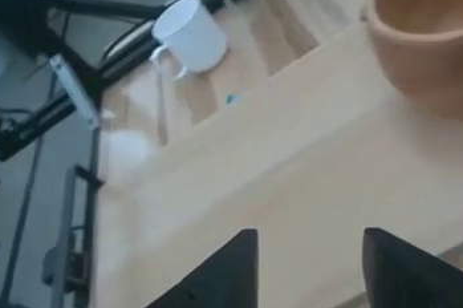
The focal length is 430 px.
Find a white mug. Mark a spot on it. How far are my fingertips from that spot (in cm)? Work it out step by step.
Where the fingertips would meet: at (310, 241), depth ≈ 10.9 cm
White mug: at (186, 32), depth ≈ 61.6 cm
Ahead = object depth − fingertip depth = 61.6 − 10.9 = 50.7 cm
Right of the fingertips ≈ -13.0 cm
Down from the fingertips ≈ -21.4 cm
Distance = √(ahead² + right² + down²) = √(50.7² + (-13.0)² + (-21.4)²) = 56.5 cm
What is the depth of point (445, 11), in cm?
24.2
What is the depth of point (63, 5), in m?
0.722
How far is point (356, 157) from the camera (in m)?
0.254
